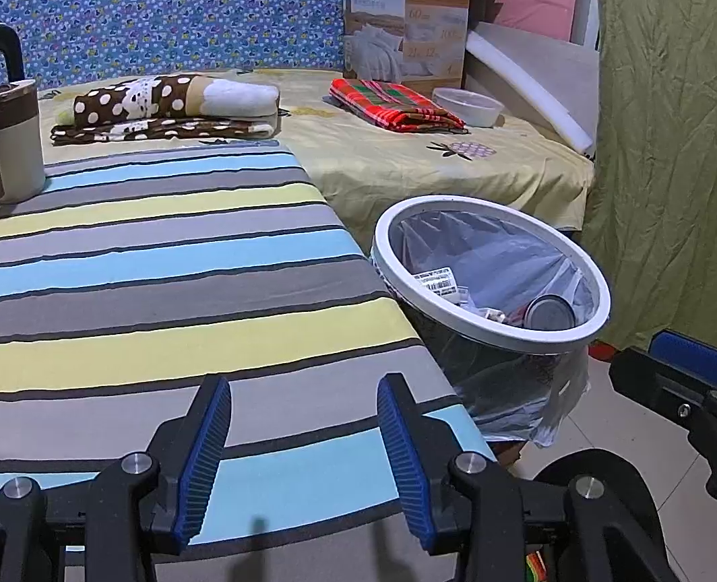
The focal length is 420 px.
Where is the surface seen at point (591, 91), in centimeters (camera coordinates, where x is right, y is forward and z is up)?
(67.5, 93.8, 54.2)

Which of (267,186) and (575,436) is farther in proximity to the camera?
(575,436)

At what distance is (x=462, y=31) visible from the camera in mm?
1224

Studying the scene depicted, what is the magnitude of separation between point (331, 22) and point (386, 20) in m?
0.345

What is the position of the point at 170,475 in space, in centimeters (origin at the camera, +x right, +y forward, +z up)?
(-3.7, 7.2, -3.8)

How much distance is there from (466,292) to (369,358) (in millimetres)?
233

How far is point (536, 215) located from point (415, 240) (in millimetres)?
609

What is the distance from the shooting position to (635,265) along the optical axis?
92.7cm

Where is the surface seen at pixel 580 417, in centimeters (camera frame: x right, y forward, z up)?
(55.1, 88.5, -30.8)

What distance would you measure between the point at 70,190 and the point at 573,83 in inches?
49.07

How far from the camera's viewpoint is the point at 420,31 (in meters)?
1.153

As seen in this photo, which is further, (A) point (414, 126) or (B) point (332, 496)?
(A) point (414, 126)

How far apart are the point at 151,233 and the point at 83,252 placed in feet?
0.213

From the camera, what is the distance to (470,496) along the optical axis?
7.4 cm

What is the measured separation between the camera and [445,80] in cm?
132.7

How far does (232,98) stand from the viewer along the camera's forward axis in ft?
2.462

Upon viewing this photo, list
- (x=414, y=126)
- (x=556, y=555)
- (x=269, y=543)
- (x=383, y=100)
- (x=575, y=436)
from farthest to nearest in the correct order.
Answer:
(x=383, y=100), (x=414, y=126), (x=575, y=436), (x=269, y=543), (x=556, y=555)

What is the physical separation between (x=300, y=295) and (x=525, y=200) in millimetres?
756

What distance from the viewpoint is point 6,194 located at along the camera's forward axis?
0.334 m

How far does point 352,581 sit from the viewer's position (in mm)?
147

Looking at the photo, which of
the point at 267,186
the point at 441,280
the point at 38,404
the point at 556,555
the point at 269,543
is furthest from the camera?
the point at 267,186

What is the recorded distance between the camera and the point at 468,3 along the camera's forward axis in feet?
3.792

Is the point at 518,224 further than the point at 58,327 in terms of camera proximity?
Yes
